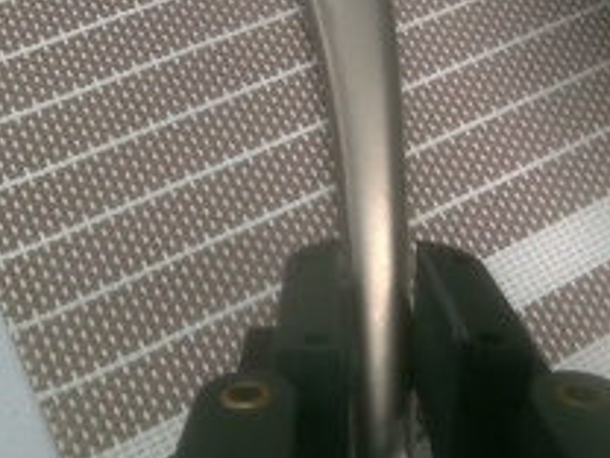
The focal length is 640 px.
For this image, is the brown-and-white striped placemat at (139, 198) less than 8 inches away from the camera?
Yep.
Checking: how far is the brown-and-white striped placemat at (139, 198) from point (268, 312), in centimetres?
3.1 centimetres.
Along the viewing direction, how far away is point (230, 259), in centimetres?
11.4 centimetres.
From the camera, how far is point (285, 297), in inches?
3.2 inches.
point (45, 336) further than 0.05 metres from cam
Yep.
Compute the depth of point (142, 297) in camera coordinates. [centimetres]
11.0 centimetres.
